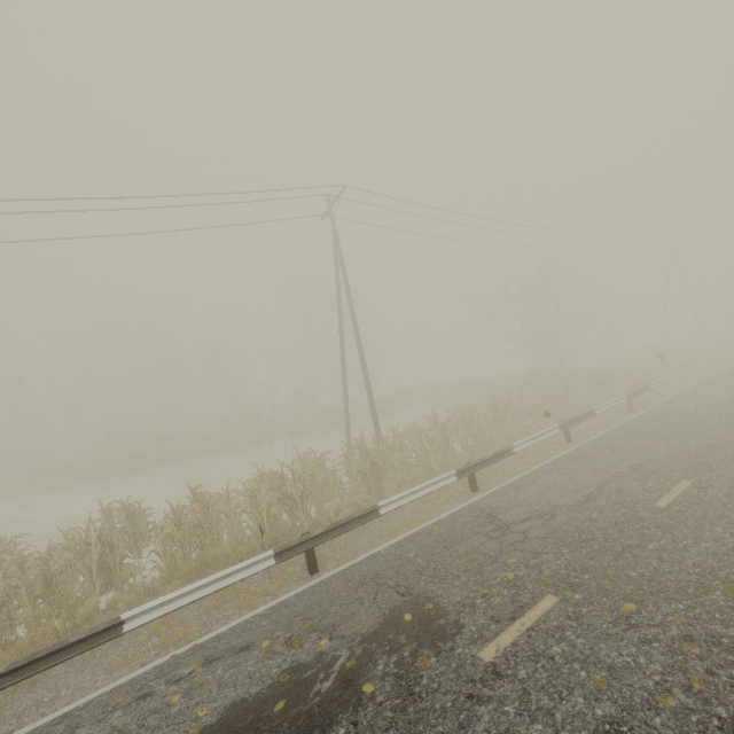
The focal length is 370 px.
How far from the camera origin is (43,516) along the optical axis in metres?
20.7

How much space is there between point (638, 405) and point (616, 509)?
39.4 feet

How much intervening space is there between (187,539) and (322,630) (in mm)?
5115

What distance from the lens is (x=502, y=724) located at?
3639 millimetres

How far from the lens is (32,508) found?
2327 cm

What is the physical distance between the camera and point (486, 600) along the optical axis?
5.46 meters

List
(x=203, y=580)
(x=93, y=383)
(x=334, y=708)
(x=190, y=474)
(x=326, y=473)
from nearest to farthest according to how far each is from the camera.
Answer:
(x=334, y=708), (x=203, y=580), (x=326, y=473), (x=190, y=474), (x=93, y=383)

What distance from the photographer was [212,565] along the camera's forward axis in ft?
28.2

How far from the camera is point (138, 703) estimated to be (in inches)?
194

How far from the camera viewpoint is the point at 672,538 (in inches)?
238

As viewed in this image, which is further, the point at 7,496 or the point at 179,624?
the point at 7,496

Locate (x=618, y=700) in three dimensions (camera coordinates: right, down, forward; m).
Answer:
(2.51, 3.32, 3.65)

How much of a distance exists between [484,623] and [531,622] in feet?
1.99

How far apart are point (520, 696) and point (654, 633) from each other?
1.86 metres

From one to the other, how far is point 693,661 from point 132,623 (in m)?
7.61

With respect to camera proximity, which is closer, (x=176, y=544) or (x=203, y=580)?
(x=203, y=580)

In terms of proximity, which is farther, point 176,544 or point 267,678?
point 176,544

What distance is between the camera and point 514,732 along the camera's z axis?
354 centimetres

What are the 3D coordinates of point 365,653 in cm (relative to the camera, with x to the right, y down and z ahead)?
(-2, 384, 493)

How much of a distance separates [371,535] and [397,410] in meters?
24.8

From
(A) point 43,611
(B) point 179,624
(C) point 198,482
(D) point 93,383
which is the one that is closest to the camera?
(B) point 179,624
